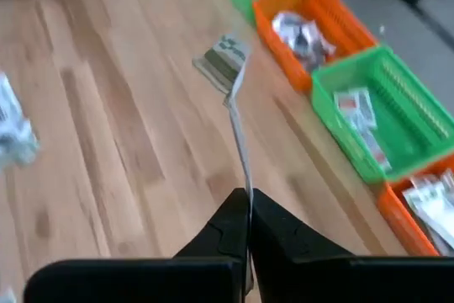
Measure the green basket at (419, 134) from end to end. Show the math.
True size ~ 15.2 cm
Endpoints: (346, 59), (422, 167)
Size in the image = sqrt((422 - 346)**2 + (167 - 59)**2) = 132 px
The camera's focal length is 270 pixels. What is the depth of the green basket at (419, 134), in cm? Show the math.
Depth = focal length * true size / size in the image = 270 * 15.2 / 132 = 31.1 cm
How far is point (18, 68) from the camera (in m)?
0.411
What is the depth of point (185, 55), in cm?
41.8
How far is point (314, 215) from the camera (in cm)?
31.9
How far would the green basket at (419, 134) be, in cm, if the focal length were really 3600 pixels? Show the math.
Depth = focal length * true size / size in the image = 3600 * 15.2 / 132 = 414.5 cm
